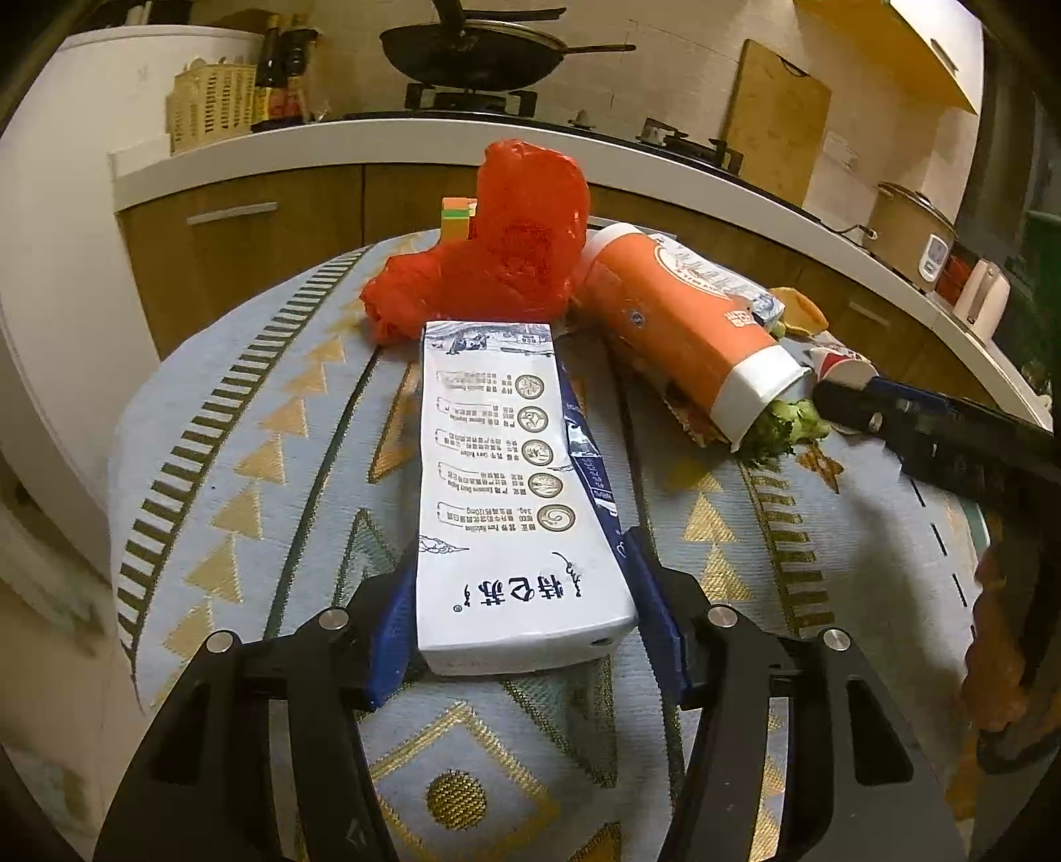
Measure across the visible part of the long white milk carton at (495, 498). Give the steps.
Physical span ~ 5.2 cm
Opposite edges: (420, 498), (597, 498)
Apparent span = 597 - 420 = 177 px
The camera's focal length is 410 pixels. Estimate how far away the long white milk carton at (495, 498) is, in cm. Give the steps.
Depth = focal length * physical span / apparent span = 410 * 5.2 / 177 = 12.0 cm
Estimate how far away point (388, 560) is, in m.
0.13
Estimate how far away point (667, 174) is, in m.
0.37
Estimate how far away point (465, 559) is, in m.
0.10
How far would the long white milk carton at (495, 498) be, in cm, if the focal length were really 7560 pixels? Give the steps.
Depth = focal length * physical span / apparent span = 7560 * 5.2 / 177 = 222.1 cm
